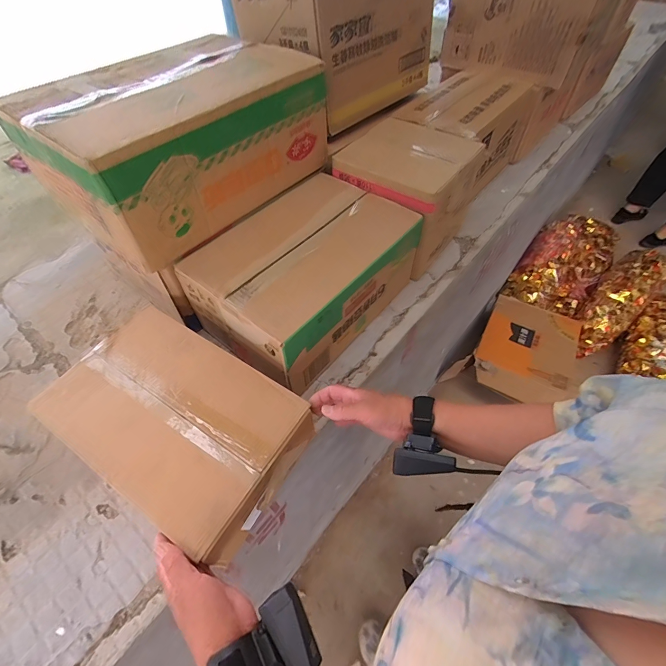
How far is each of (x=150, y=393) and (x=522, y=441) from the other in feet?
1.56

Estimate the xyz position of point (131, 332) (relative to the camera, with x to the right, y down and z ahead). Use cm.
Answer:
(-31.4, -0.1, 56.0)

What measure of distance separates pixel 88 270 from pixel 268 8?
25.84 inches

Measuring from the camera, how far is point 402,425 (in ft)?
1.44

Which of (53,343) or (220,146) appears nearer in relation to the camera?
(220,146)

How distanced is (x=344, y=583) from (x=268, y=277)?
3.256 ft

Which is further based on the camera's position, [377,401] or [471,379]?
[471,379]

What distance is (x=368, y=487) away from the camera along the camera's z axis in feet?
4.11

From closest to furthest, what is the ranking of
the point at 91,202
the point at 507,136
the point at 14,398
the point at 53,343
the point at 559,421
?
the point at 559,421, the point at 91,202, the point at 14,398, the point at 53,343, the point at 507,136

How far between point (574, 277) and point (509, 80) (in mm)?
998

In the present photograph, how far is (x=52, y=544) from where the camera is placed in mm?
491

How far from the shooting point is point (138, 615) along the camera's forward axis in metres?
0.45

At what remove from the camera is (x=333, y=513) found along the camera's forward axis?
113.1 cm

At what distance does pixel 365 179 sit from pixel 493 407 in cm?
48.9

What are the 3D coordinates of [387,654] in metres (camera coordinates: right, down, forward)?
(0.036, 0.208, 0.233)

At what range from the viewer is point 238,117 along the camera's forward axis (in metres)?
0.54

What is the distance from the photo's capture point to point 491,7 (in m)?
0.90

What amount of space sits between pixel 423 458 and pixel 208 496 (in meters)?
0.26

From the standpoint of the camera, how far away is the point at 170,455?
17.94 inches

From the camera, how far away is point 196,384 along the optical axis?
1.676 feet

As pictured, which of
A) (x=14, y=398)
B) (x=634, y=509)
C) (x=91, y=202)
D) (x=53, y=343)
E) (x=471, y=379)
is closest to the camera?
(x=634, y=509)

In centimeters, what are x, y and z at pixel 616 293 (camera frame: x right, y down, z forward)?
(115.4, -16.1, 146.2)

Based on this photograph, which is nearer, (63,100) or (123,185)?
(123,185)
